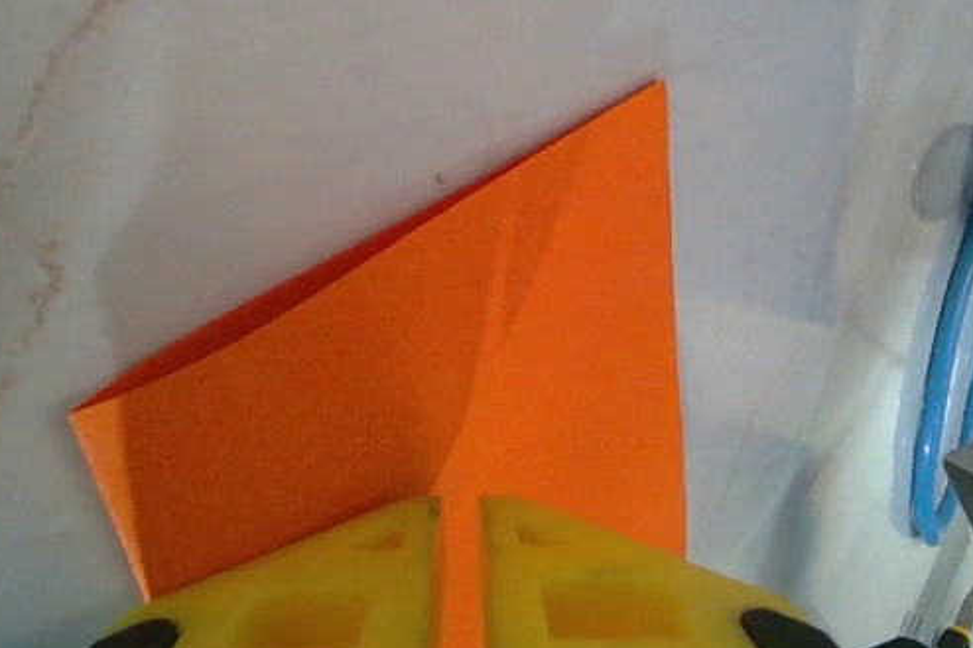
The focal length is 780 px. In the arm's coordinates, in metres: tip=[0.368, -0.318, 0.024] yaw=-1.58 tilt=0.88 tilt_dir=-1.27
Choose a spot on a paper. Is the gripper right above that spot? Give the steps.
Paper: pixel (463, 310)
Spot straight below the gripper: (422, 518)
Error right in the image ≈ 0.007 m
Error up in the image ≈ 0.025 m
Image right, in the arm's axes = (cos(yaw), sin(yaw)) = (cos(-1.58), sin(-1.58)) = (-0.009, -1.000)
Image up, in the arm's axes = (-sin(yaw), cos(yaw)) = (1.000, -0.009)
Move = error right * image right + error up * image up = 0.007 * (-0.009, -1.000) + 0.025 * (1.000, -0.009) = (0.025, -0.007) m
New position = tip + move = (0.368, -0.318) + (0.025, -0.007) = (0.393, -0.325) m
Distance to move = sqrt(0.025^2 + (-0.007)^2) = 0.026 m
Lined up (within 0.02 m)? 0.026 >= 0.02, so no
